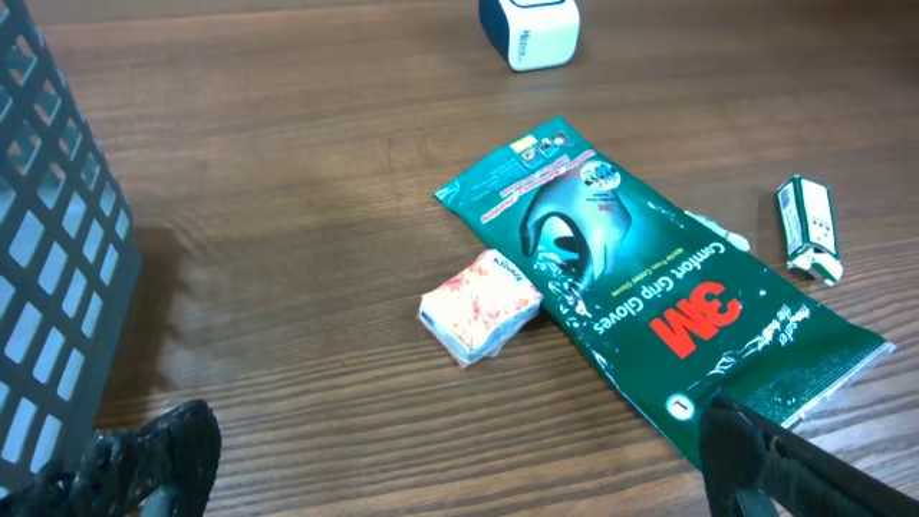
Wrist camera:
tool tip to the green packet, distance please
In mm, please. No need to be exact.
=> Roughly 248 mm
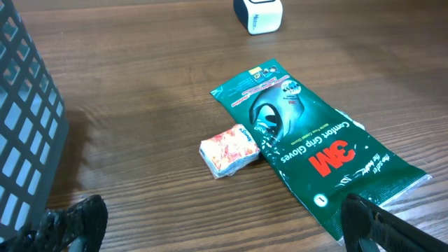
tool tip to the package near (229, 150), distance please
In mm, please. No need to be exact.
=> Roughly 211 mm
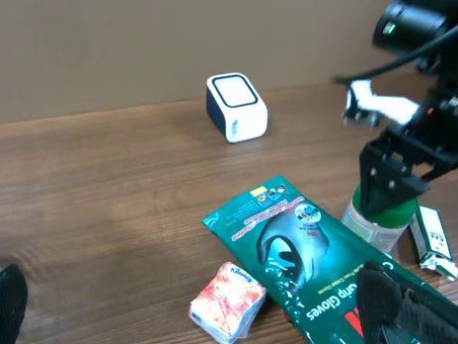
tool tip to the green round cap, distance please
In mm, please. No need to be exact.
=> Roughly 352 mm
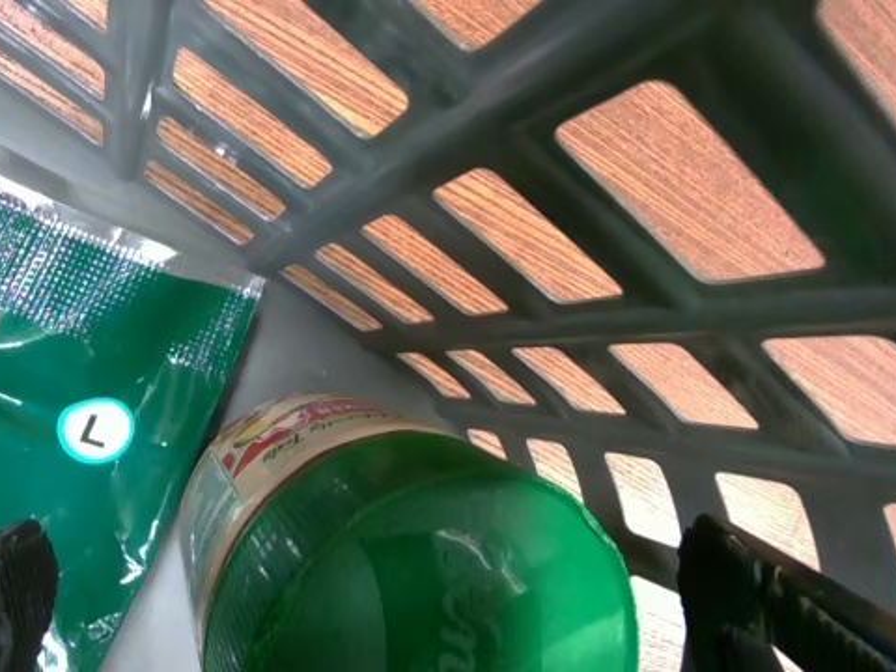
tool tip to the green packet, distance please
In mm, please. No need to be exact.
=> Roughly 90 mm
